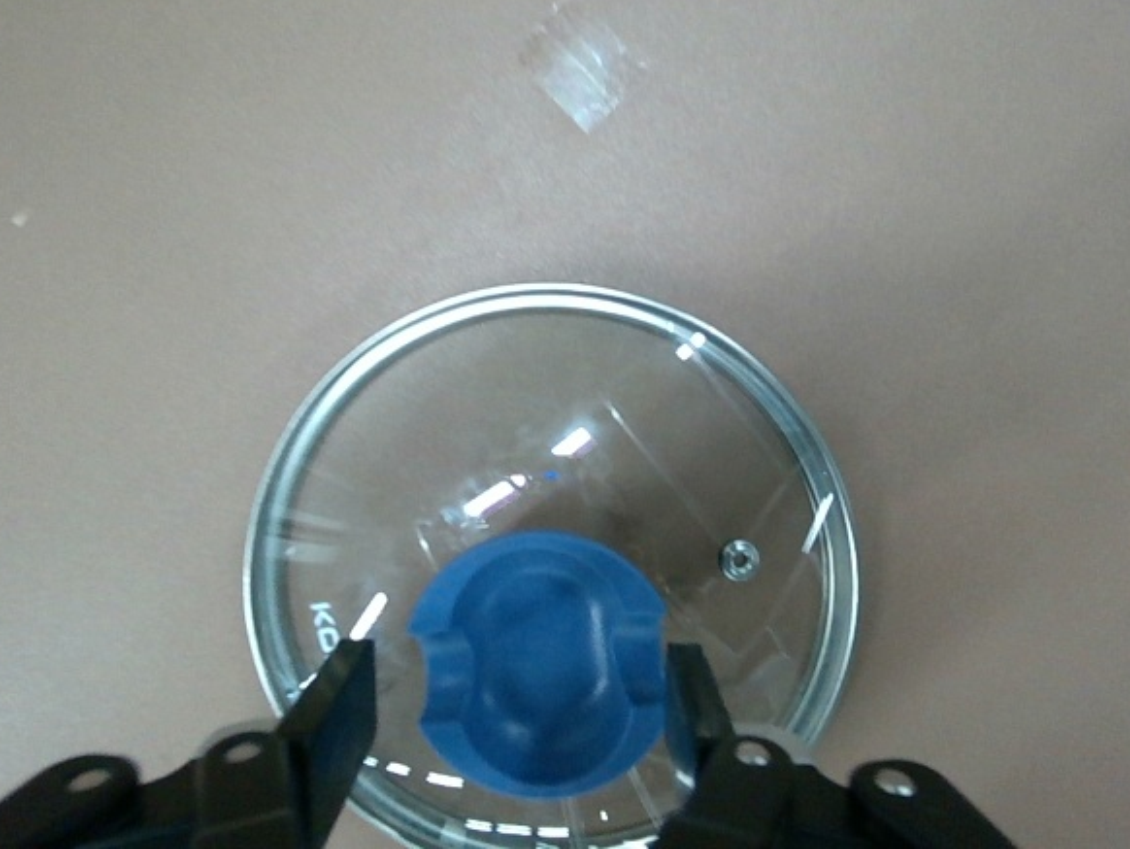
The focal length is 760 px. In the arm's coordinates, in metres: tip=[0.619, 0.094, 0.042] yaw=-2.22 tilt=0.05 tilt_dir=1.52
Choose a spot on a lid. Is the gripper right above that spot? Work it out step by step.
Lid: pixel (515, 430)
Spot straight below the gripper: (519, 675)
Offset right in the picture ≈ -0.005 m
Offset up in the picture ≈ 0.046 m
Picture right, in the arm's axes = (cos(yaw), sin(yaw)) = (cos(-2.22), sin(-2.22)) = (-0.605, -0.797)
Picture up, in the arm's axes = (-sin(yaw), cos(yaw)) = (0.797, -0.605)
Move = offset right * picture right + offset up * picture up = -0.005 * (-0.605, -0.797) + 0.046 * (0.797, -0.605) = (0.040, -0.024) m
Goal = tip + move = (0.619, 0.094) + (0.040, -0.024) = (0.659, 0.070) m
Distance to move = sqrt(0.040^2 + (-0.024)^2) = 0.047 m
Lined up (within 0.02 m)? 0.047 >= 0.02, so no
